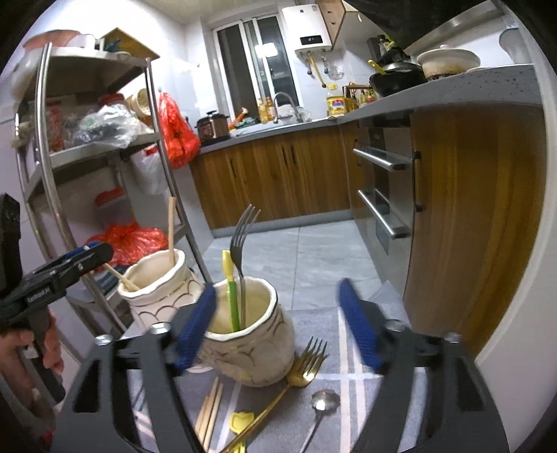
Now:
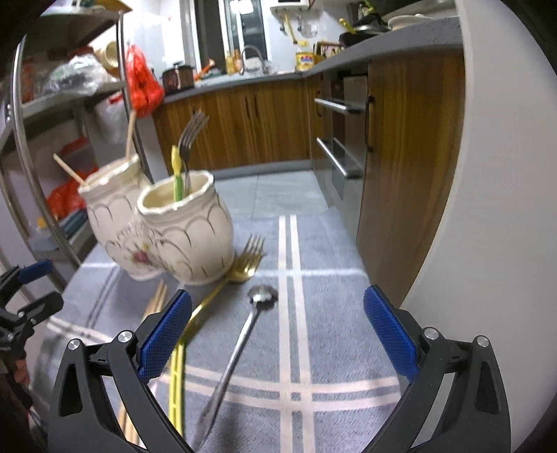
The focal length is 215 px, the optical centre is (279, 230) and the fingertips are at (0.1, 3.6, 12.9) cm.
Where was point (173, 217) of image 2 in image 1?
[237, 343]
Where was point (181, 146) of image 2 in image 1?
[232, 246]
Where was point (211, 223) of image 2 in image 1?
[276, 342]
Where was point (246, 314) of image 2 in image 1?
[308, 420]
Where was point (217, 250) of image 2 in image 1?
[279, 362]
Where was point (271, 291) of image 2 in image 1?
[334, 398]
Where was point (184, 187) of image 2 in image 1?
[238, 292]
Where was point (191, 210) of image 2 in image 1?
[256, 335]
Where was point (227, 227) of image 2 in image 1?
[290, 337]
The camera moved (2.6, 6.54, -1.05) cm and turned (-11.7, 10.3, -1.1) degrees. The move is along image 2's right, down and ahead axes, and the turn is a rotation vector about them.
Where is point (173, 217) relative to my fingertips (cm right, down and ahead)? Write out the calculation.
Match in image 1: (237, 343)
Lens distortion: too large to triangulate
Estimated depth ≈ 16.0 cm
Right of the camera ≈ -8.6 cm
Down from the camera ≈ -1.0 cm
Offset = (right, down, depth) - fingertips = (-8.6, -1.0, 16.0) - (0.1, 3.6, 12.9) = (-8.7, -4.6, 3.1) cm
Between the fingers? no
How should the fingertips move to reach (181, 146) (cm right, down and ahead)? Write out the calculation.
Match in image 1: (232, 246)
Lens distortion: too large to triangulate
Estimated depth ≈ 19.9 cm
Right of the camera ≈ -10.4 cm
Down from the camera ≈ -8.9 cm
Offset = (right, down, depth) - fingertips = (-10.4, -8.9, 19.9) - (0.1, 3.6, 12.9) = (-10.5, -12.5, 7.0) cm
Between the fingers? no
